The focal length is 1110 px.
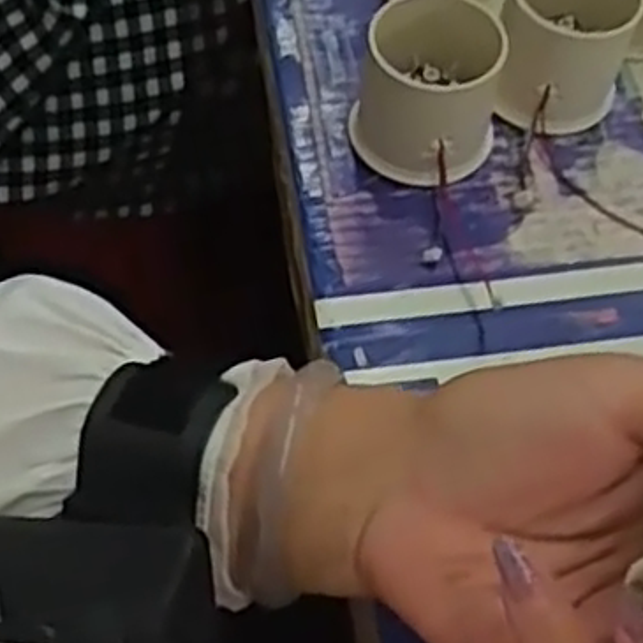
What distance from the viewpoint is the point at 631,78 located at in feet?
1.563

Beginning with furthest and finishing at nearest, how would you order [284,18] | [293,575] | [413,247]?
[284,18], [413,247], [293,575]

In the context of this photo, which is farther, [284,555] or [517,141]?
[517,141]

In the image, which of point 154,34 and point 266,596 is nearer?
point 266,596

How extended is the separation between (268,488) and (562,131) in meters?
0.231

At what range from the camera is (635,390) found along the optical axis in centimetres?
26.5

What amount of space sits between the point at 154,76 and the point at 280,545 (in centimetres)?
44.9

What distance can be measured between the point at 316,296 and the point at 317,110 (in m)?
0.093

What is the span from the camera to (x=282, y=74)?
0.481m

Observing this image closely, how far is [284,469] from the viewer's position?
294 millimetres

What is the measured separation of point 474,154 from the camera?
44.6cm

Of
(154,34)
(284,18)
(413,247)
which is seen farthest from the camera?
(154,34)

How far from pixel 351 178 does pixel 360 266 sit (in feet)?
0.136

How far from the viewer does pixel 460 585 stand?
271 millimetres

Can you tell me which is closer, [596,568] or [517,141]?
[596,568]

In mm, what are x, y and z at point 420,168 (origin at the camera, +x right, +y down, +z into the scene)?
(38, -59, 436)

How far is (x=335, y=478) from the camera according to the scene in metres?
0.292

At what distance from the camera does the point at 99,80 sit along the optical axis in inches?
26.59

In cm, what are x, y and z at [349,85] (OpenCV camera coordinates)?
(1.1, -9.8, 47.0)

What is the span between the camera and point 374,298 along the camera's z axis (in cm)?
41.4

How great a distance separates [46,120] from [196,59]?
97mm

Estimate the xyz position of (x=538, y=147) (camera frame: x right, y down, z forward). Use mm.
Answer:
(87, -69, 454)

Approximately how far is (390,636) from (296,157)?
0.202 metres
